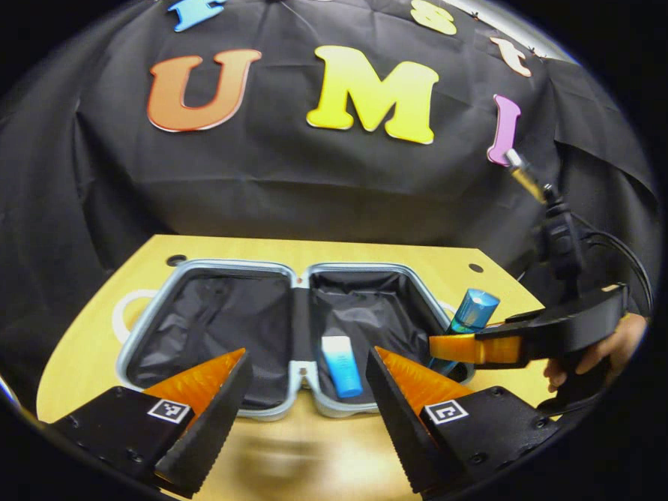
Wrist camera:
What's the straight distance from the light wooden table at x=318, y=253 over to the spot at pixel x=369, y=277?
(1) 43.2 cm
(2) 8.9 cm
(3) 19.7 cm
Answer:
(3)
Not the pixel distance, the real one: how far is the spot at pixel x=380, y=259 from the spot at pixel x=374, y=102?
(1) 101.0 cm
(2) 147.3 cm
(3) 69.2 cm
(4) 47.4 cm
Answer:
(4)
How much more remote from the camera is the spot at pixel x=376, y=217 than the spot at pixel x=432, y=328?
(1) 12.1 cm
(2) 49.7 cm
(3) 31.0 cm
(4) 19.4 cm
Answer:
(3)
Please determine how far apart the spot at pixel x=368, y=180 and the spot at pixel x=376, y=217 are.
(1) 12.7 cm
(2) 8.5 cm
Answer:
(1)
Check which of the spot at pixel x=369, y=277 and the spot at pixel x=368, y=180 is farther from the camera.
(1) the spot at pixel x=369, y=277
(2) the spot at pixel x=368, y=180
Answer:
(2)
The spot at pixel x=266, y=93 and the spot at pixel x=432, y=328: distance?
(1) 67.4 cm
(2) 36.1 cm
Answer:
(1)
